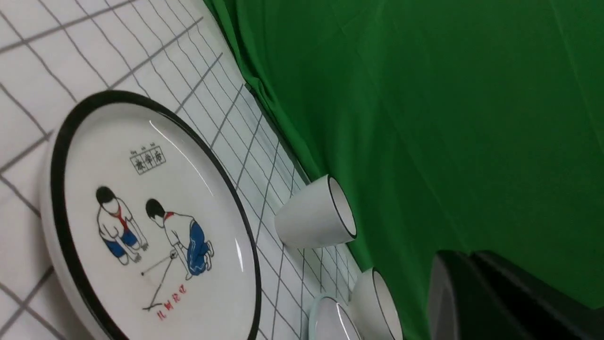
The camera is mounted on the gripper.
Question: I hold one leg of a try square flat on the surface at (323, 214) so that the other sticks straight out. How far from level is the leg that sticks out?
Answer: 14°

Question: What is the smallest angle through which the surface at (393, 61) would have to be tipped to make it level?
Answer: 86°

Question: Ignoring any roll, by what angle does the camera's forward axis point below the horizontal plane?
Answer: 14°

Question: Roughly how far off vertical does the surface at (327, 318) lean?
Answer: 71°

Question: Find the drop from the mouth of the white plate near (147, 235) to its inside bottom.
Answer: 0.7 inches

